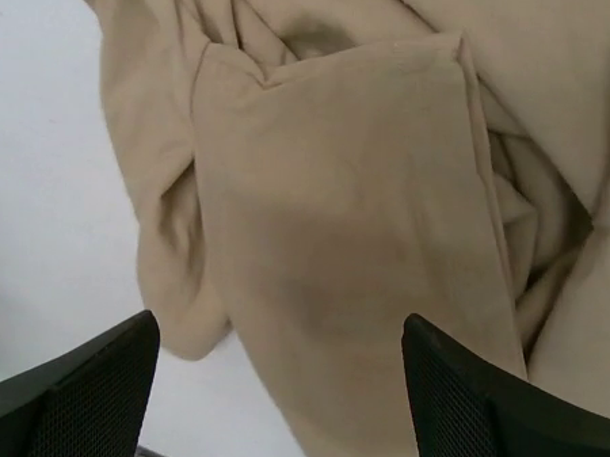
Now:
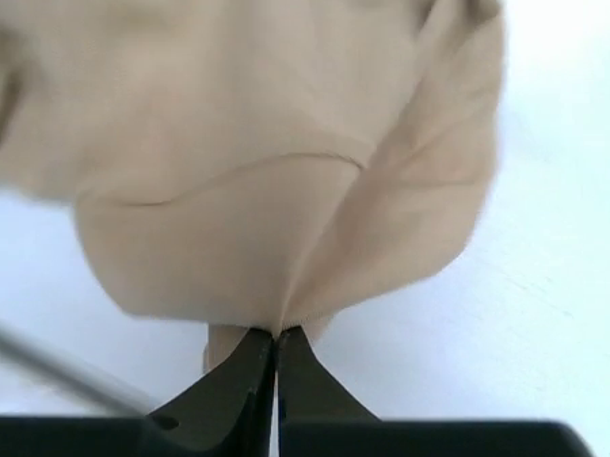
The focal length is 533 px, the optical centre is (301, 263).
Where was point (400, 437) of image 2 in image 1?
on the gripper
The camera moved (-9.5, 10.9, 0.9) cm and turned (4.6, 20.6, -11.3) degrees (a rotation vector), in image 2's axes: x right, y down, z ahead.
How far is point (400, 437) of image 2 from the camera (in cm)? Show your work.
Match in image 1: it moves with the camera, so can't triangulate
Depth by eye ≈ 3.3 cm
